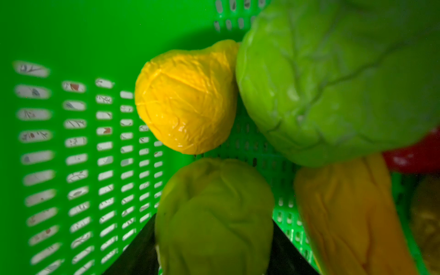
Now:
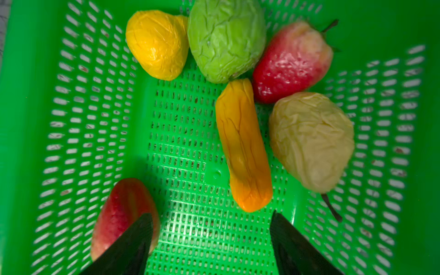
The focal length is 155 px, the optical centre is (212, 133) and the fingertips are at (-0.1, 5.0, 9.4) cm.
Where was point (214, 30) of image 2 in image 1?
[321, 98]
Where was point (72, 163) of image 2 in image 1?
out of view
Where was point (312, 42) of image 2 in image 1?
out of view
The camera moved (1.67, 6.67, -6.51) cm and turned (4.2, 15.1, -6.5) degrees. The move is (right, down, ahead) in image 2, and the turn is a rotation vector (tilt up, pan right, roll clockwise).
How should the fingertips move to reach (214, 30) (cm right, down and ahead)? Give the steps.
Same point in image 1: (321, 98)
Lens distortion: small
Corrected for the turn = (321, 98) rotated by (-4.2, -15.1, 6.5) degrees = (270, 122)
Disparity in y = 122 - 30 = 92 px
Pixels from centre = 122 - 133 = -11 px
Depth = (focal length * move down - pixels from centre * move ahead) / disparity = (155 * 6.67 - (-11) * (-6.51)) / 92 = (1033.85 - 71.61) / 92 = 962.24 / 92 = 10.5 cm
Right of the camera: about 0.1 cm
Down from the camera: about -6.6 cm
From the fingertips = (right, down, depth) - fingertips = (0.1, -6.6, 10.5) - (-0.1, 5.0, 9.4) = (0.2, -11.6, 1.1) cm
Between the fingers? no
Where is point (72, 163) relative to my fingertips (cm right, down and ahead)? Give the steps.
Same point in image 1: out of view, so can't triangulate
Estimated depth: about 11.6 cm
Right of the camera = (x - centre x) * depth / focal length = (72 - 212) * 11.6 / 155 = -10.5 cm
Down from the camera = (y - centre y) * depth / focal length = (163 - 133) * 11.6 / 155 = 2.2 cm
From the fingertips = (right, down, depth) - fingertips = (-10.5, 2.2, 11.6) - (-0.1, 5.0, 9.4) = (-10.4, -2.8, 2.2) cm
Between the fingers? no
